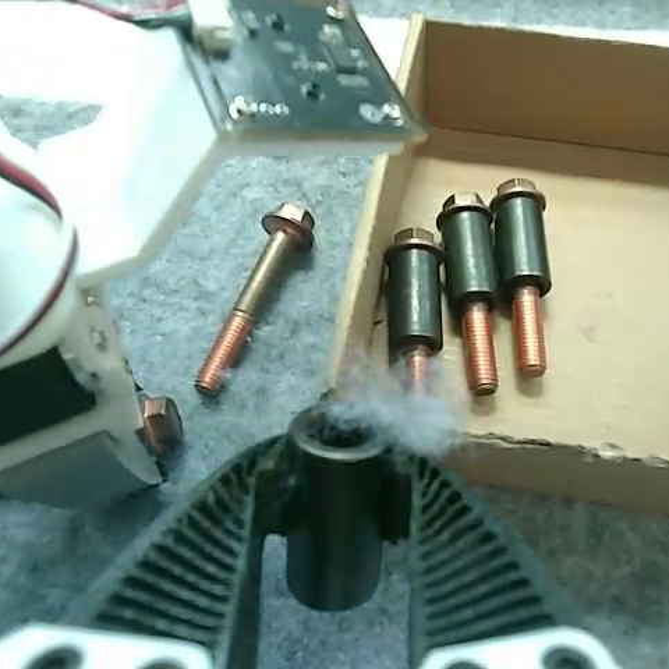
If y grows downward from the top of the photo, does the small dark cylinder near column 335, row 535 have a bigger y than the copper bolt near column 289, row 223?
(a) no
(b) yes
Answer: b
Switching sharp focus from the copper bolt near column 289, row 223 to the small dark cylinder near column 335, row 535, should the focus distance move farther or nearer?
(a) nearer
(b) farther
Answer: a
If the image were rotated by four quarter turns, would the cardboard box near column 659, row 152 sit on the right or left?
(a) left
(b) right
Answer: b
